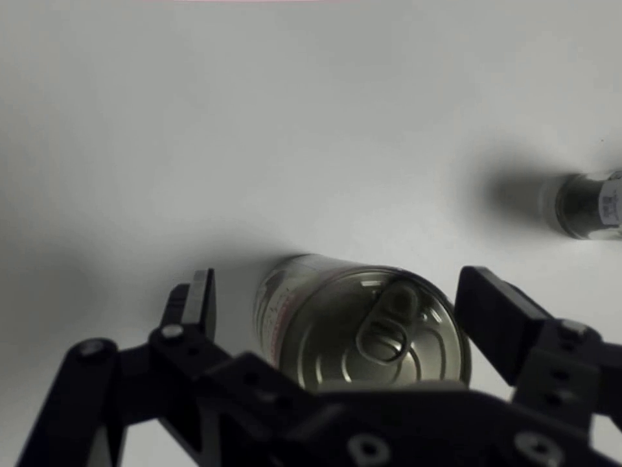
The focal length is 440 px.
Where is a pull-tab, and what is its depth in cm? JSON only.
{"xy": [384, 333], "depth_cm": 16.7}
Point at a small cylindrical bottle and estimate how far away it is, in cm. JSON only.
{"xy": [611, 206], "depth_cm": 24.4}
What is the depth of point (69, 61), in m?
0.259
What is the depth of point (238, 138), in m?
0.267
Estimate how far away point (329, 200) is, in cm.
27.2
